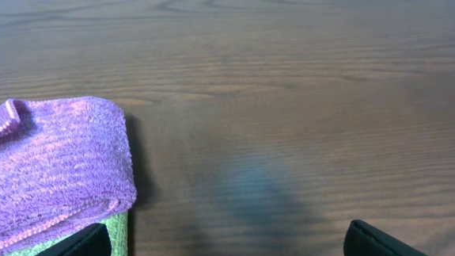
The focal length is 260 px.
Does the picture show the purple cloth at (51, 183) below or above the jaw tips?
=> Above.
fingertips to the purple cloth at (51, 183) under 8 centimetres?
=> No.
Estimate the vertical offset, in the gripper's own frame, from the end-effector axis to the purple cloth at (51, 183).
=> Down: 2.3 centimetres.
